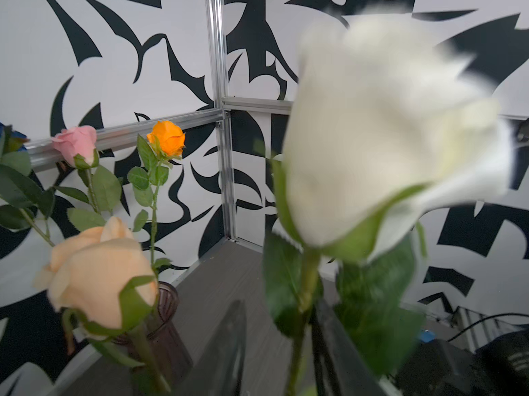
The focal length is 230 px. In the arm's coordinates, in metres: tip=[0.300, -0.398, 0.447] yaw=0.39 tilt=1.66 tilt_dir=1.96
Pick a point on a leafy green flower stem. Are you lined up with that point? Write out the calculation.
Leafy green flower stem: at (299, 334)
Going straight down, the gripper lands at: (275, 315)
Error right in the image ≈ 0.010 m
Error up in the image ≈ -0.002 m
Image right, in the arm's axes = (cos(yaw), sin(yaw)) = (cos(0.39), sin(0.39)) = (0.925, 0.380)
Image up, in the arm's axes = (-sin(yaw), cos(yaw)) = (-0.380, 0.925)
Move = error right × image right + error up × image up = 0.010 × (0.925, 0.380) + (-0.002) × (-0.380, 0.925) = (0.010, 0.002) m
Goal = tip + move = (0.300, -0.398) + (0.010, 0.002) = (0.310, -0.396) m
Length of the move = √(0.010² + 0.002²) = 0.010 m
Lined up (within 0.02 m)? 0.010 < 0.02, so yes
